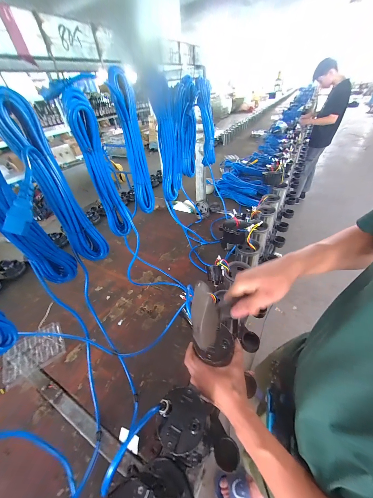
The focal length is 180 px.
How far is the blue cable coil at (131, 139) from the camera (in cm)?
51.8
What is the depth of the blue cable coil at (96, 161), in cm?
46.0
